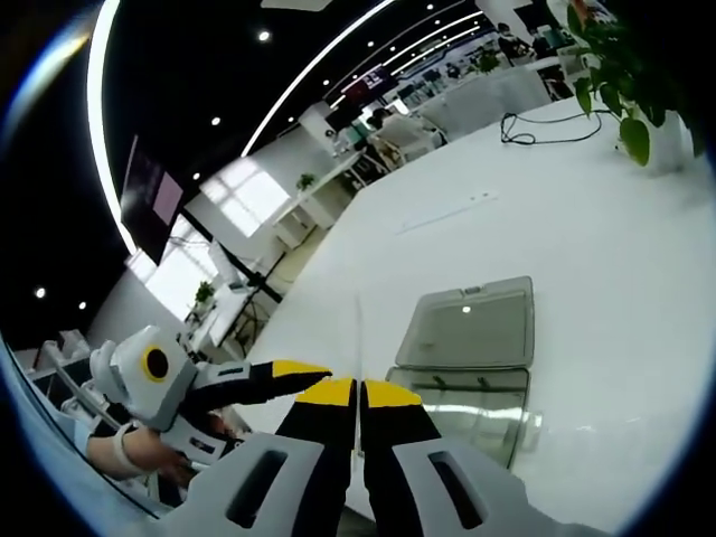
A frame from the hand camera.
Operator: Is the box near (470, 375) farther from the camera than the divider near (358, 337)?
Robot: No
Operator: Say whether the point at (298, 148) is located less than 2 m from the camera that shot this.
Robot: No
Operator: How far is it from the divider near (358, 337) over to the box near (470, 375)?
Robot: 241 mm
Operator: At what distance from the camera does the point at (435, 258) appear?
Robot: 423 mm
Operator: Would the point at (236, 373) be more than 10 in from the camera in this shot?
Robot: No
